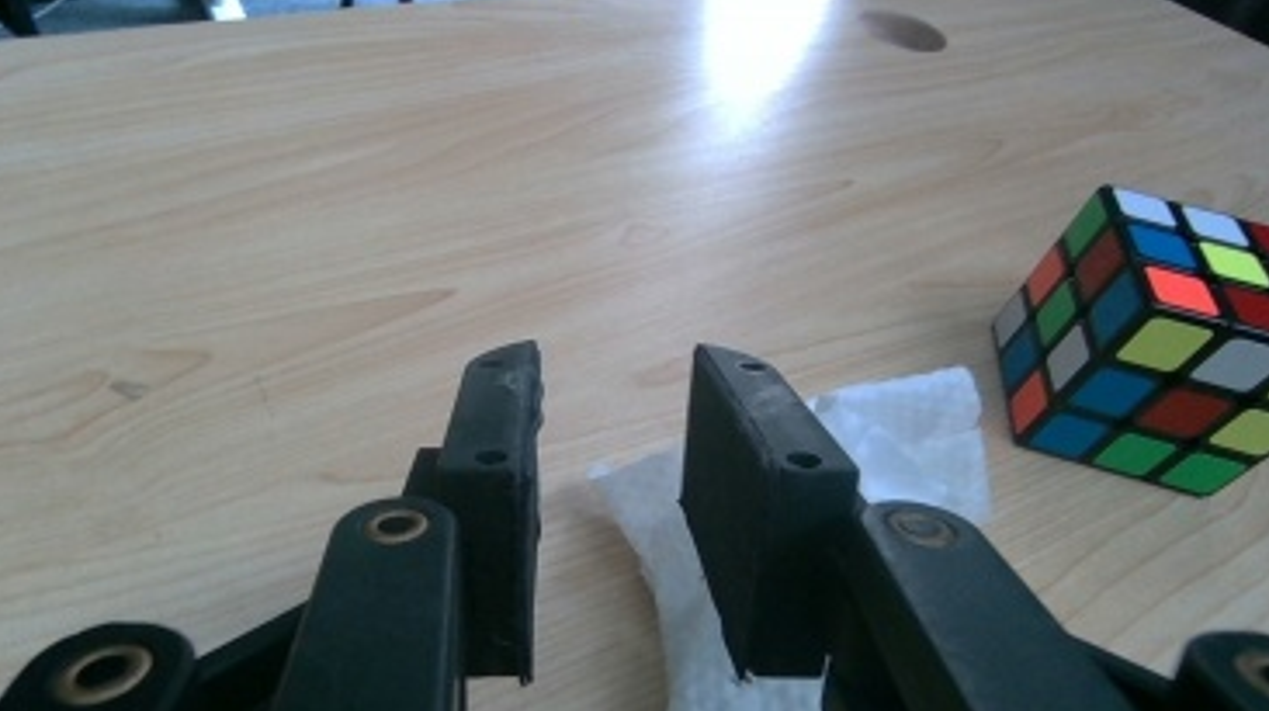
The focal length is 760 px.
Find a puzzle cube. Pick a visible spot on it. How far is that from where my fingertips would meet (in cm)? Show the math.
Where the fingertips would meet: pixel (608, 435), depth ≈ 11.4 cm
Puzzle cube: pixel (1138, 324), depth ≈ 18.1 cm
Forward = object depth - fingertip depth = 18.1 - 11.4 = 6.7 cm
Right of the fingertips ≈ 13.5 cm
Down from the fingertips ≈ -2.2 cm
Straight-line distance = sqrt(forward^2 + right^2 + down^2) = sqrt(6.7^2 + 13.5^2 + (-2.2)^2) = 15.2 cm
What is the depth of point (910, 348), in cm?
24.2
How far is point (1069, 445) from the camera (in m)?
0.212
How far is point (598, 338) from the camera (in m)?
0.228
